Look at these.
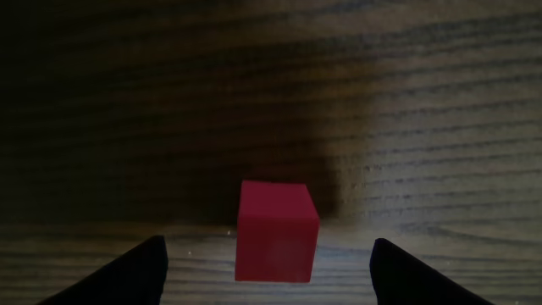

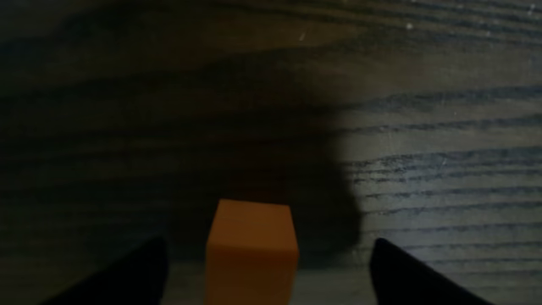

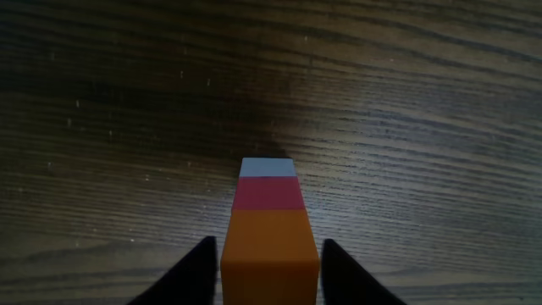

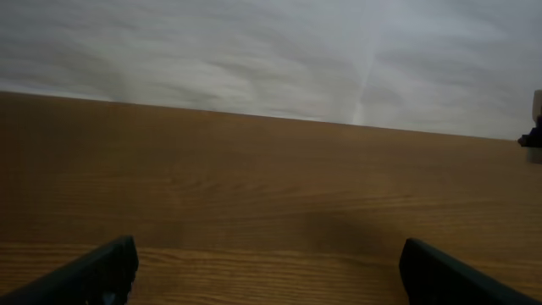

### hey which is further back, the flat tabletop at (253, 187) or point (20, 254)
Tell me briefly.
The flat tabletop at (253, 187) lies farther out.

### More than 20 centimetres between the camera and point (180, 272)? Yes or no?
Yes.

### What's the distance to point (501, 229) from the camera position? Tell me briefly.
Depth: 39.4 centimetres.

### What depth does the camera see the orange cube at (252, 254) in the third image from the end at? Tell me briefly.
Roughly 7.4 centimetres.

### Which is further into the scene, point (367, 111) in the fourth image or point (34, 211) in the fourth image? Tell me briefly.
That would be point (367, 111) in the fourth image.

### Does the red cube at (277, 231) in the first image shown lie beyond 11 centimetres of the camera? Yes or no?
No.

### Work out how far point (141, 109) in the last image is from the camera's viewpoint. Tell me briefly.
60.2 centimetres or so.

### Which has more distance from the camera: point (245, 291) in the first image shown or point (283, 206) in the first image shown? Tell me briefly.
Point (245, 291) in the first image shown is the farther one.

